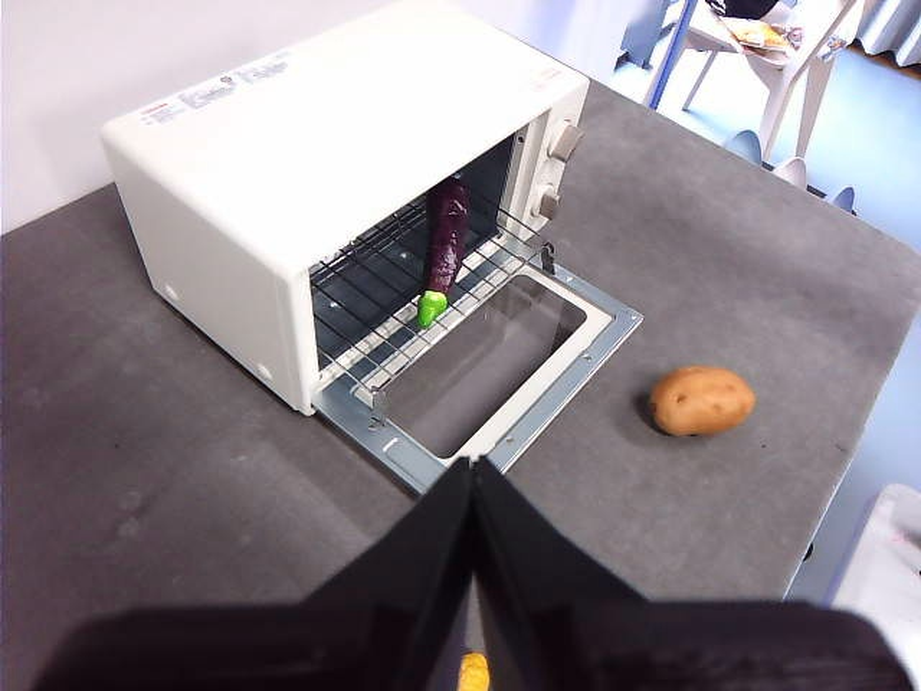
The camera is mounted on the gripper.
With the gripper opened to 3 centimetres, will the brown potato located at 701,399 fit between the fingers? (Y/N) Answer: N.
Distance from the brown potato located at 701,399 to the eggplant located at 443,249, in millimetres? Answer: That's roughly 264 millimetres.
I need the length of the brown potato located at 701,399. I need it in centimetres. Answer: I'd say 9.4 centimetres.
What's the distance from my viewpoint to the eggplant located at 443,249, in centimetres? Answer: Looks like 56.8 centimetres.
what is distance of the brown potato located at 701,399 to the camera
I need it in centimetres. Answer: Somewhere near 58.3 centimetres.
